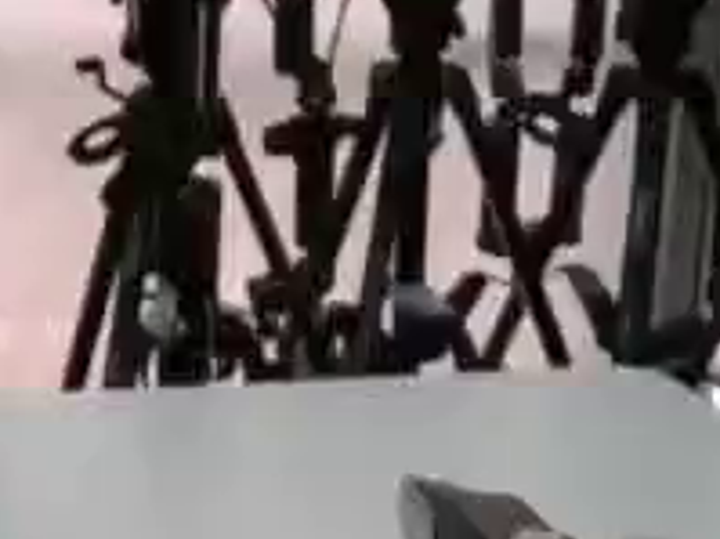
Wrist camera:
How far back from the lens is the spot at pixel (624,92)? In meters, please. 1.36 m
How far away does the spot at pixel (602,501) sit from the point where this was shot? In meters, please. 0.51 m
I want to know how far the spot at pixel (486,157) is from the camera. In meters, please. 1.32 m
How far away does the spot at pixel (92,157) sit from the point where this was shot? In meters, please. 1.31 m
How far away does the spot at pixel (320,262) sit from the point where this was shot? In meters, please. 1.23 m
